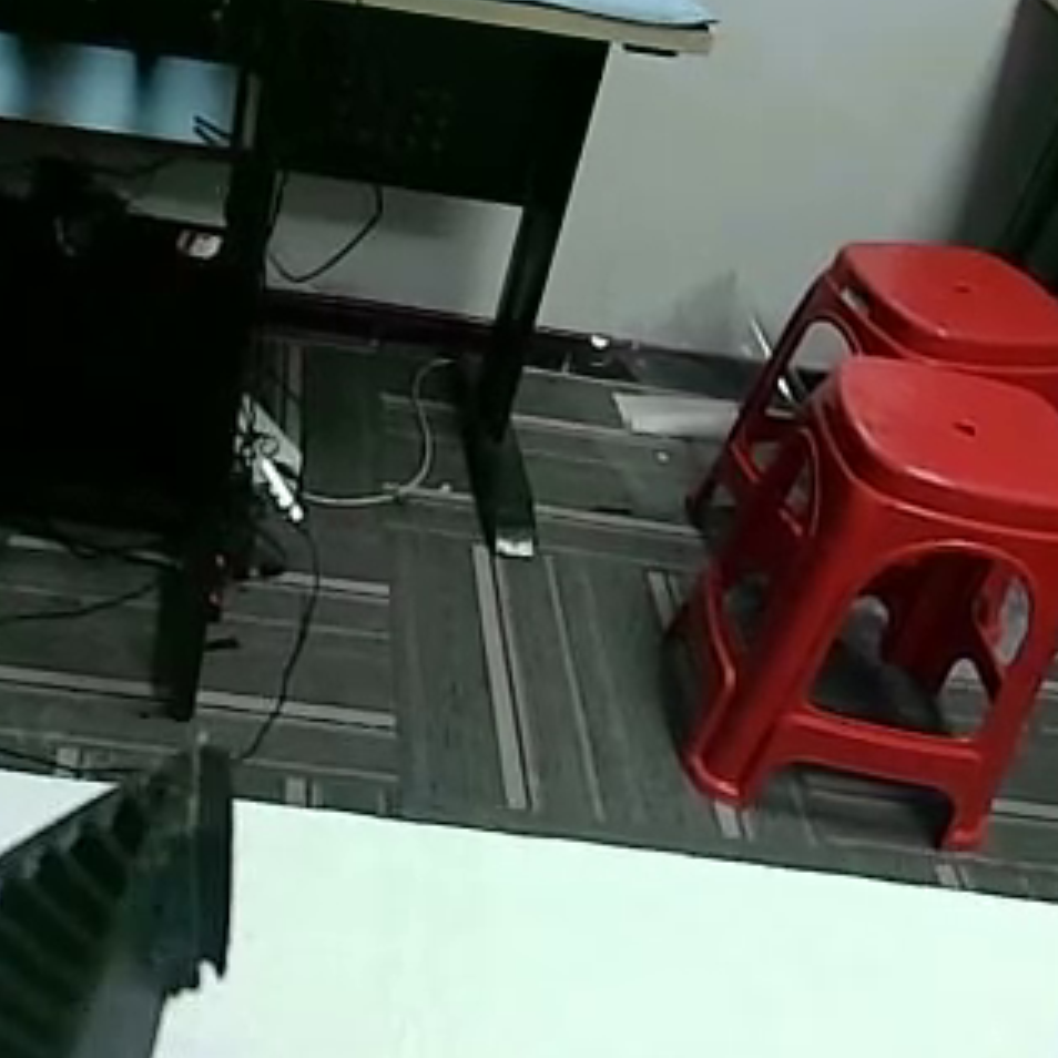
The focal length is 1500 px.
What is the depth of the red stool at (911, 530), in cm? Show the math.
Physical size ≈ 46.5 cm
Edge pixels: (816, 762), (975, 378)
Size in the image = √((975 − 816)² + (762 − 378)²) = 416 px
Distance from the camera = focal length × physical size / size in the image = 1500 × 46.5 / 416 = 167.7 cm
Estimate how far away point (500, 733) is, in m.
1.74
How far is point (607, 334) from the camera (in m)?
2.41
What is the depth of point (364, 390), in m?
2.30
